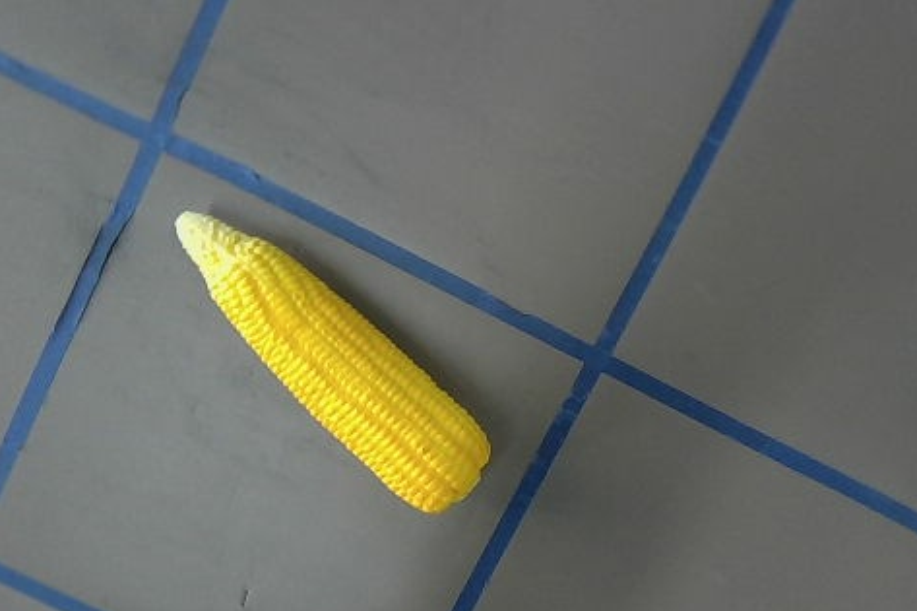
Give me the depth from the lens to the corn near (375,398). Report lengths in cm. About 40.4 cm from the camera.
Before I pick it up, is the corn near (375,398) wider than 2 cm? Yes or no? yes
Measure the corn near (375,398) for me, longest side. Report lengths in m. I'd put the corn near (375,398) at 0.184 m.
